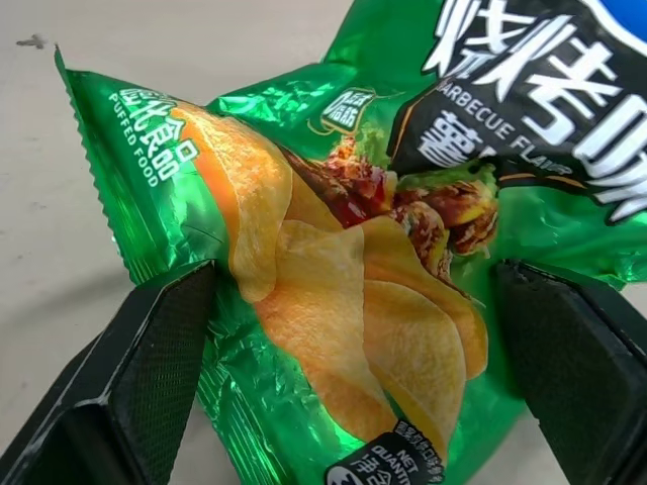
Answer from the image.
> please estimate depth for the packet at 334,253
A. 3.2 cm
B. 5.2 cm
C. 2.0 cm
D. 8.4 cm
D
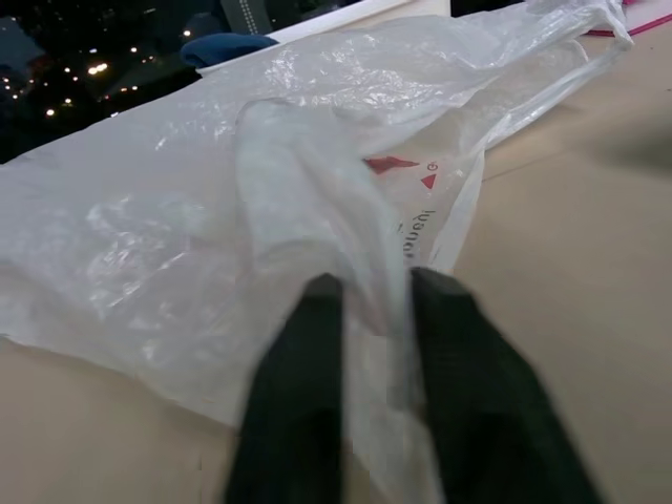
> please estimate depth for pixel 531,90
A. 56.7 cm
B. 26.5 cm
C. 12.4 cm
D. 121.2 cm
B
